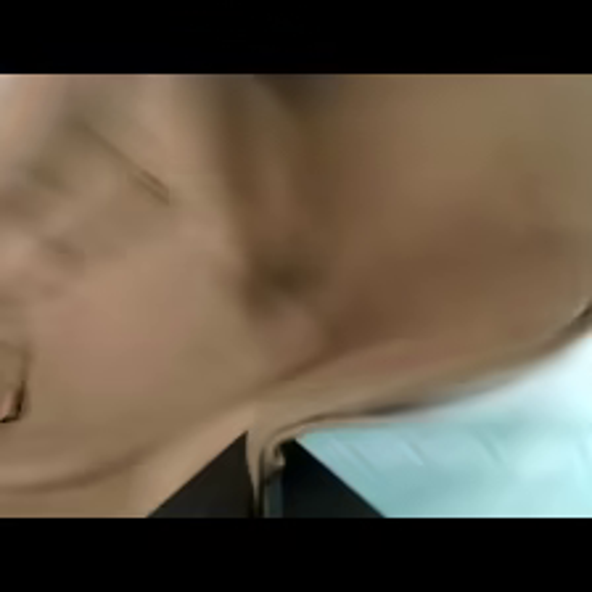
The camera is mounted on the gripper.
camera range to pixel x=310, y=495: 14.2 centimeters
